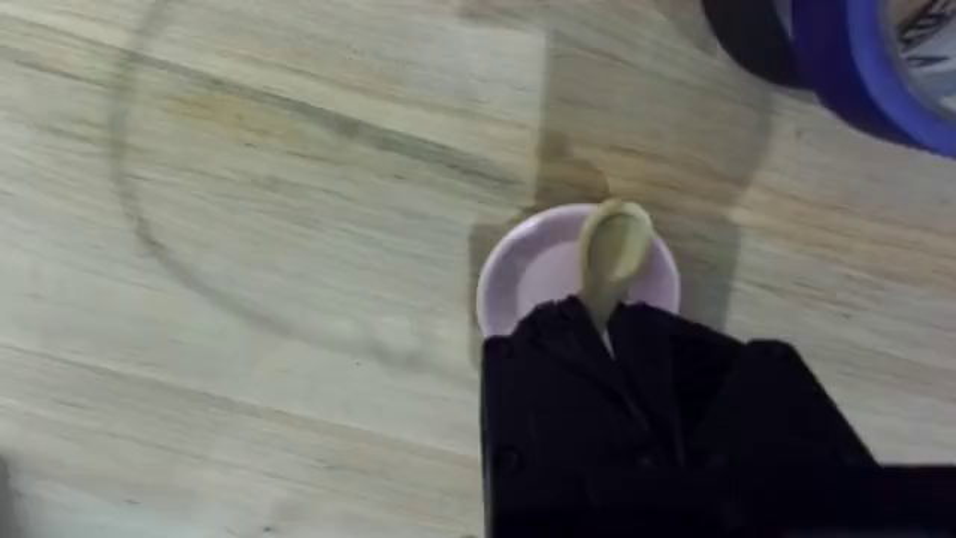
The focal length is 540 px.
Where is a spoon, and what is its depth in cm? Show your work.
Location: (611, 245)
Edge pixels: (580, 245), (633, 276)
Span in the image = √((633 - 580)² + (276 - 245)²) = 61 px
Real span ≈ 2.3 cm
Distance = focal length · real span / span in the image = 540 · 2.3 / 61 = 20.4 cm
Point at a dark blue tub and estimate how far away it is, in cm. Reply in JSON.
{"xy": [850, 67], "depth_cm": 12.5}
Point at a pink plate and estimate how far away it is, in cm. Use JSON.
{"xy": [526, 272], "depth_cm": 21.2}
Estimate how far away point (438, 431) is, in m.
0.252
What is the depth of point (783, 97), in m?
0.194
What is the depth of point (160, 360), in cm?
23.9
